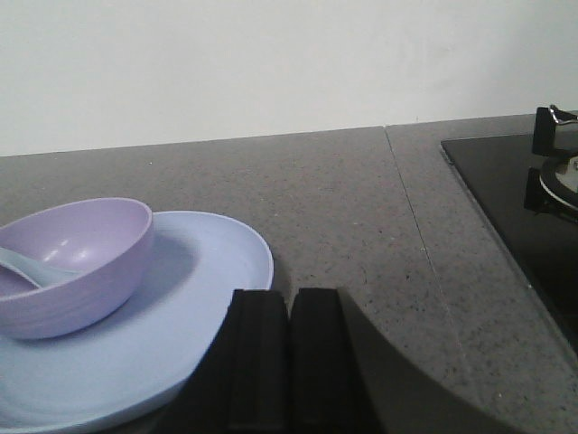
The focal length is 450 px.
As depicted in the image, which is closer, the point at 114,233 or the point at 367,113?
the point at 114,233

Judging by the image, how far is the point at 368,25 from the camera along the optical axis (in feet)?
1.98

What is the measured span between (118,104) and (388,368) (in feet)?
2.27

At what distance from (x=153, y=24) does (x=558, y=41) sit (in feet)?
1.78

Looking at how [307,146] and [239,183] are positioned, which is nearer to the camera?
[239,183]

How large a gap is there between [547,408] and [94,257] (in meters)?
0.32

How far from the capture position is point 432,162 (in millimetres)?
516

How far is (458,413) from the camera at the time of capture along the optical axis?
0.07 m

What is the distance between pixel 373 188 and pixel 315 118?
231mm

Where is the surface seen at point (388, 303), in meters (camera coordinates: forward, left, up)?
(0.302, -0.066, -0.067)

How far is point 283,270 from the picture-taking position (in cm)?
34.9

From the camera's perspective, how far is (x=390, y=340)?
0.27 metres

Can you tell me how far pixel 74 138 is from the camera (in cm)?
71.9

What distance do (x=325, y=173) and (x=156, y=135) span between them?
31.7 cm

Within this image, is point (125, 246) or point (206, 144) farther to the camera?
point (206, 144)

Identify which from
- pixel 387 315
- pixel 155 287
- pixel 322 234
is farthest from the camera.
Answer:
pixel 322 234

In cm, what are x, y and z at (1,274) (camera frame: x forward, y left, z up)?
(32.0, 20.5, -5.0)

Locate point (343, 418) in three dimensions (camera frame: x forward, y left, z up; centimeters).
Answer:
(7.3, -0.9, -3.5)

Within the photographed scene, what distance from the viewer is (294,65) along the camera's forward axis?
635 millimetres

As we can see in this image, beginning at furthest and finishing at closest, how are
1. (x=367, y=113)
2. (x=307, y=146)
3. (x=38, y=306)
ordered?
(x=367, y=113) > (x=307, y=146) > (x=38, y=306)

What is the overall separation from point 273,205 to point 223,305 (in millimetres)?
166

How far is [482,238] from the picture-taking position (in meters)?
0.36

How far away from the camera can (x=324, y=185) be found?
19.22 inches
